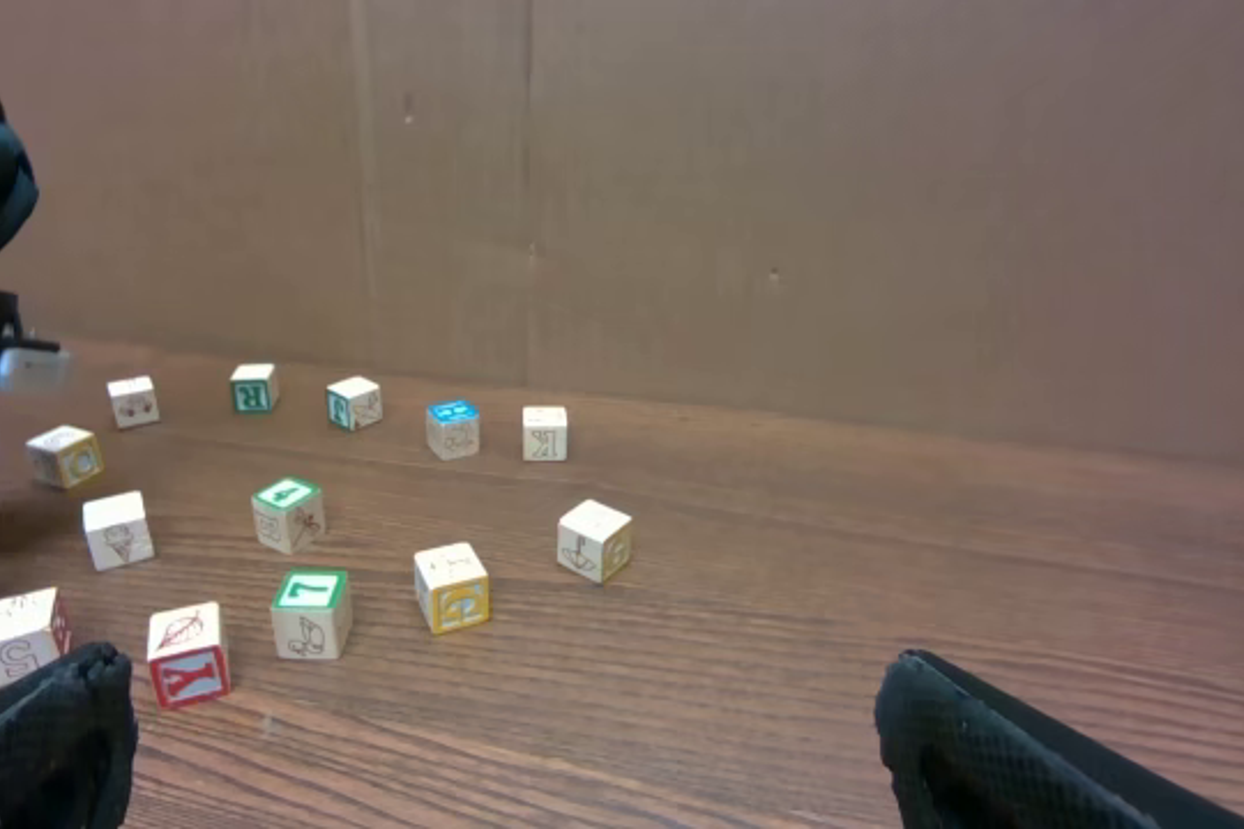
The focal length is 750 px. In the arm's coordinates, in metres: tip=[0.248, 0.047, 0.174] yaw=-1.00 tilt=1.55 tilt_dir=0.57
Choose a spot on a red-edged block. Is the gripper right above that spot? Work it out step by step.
Red-edged block: at (190, 680)
Going straight down, the gripper lands: below the image
Gap right in the image ≈ -0.143 m
Gap up in the image ≈ 0.169 m
Image right, in the arm's axes = (cos(yaw), sin(yaw)) = (cos(-1.00), sin(-1.00)) = (0.540, -0.841)
Image up, in the arm's axes = (-sin(yaw), cos(yaw)) = (0.841, 0.540)
Move = gap right · image right + gap up · image up = -0.143 · (0.540, -0.841) + 0.169 · (0.841, 0.540) = (0.065, 0.212) m
Goal = tip + move = (0.248, 0.047) + (0.065, 0.212) = (0.313, 0.259) m
Distance to move = √(0.065² + 0.212²) = 0.222 m
Lined up (within 0.02 m)? 0.222 ≥ 0.02, so no
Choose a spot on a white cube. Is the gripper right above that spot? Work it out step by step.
White cube: at (593, 537)
Going straight down, the gripper lands: below the image
Gap right in the image ≈ 0.038 m
Gap up in the image ≈ 0.257 m
Image right, in the arm's axes = (cos(yaw), sin(yaw)) = (cos(-1.00), sin(-1.00)) = (0.540, -0.841)
Image up, in the arm's axes = (-sin(yaw), cos(yaw)) = (0.841, 0.540)
Move = gap right · image right + gap up · image up = 0.038 · (0.540, -0.841) + 0.257 · (0.841, 0.540) = (0.237, 0.107) m
Goal = tip + move = (0.248, 0.047) + (0.237, 0.107) = (0.485, 0.154) m
Distance to move = √(0.237² + 0.107²) = 0.260 m
Lined up (within 0.02 m)? 0.260 ≥ 0.02, so no
